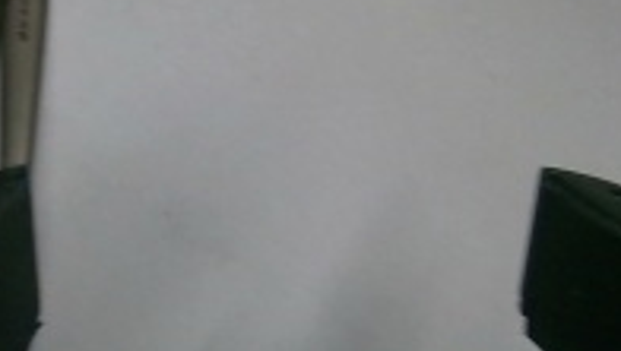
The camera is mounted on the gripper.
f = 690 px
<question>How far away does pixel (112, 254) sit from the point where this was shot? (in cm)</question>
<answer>around 15.2 cm</answer>
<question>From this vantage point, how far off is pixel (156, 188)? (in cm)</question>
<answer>around 16.4 cm</answer>
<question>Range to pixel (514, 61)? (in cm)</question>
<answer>around 21.4 cm</answer>
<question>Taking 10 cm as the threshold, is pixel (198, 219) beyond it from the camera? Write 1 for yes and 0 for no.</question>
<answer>1</answer>
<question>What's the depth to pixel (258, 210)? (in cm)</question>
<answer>around 16.6 cm</answer>
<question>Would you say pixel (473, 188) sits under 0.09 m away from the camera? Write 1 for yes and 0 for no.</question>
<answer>0</answer>
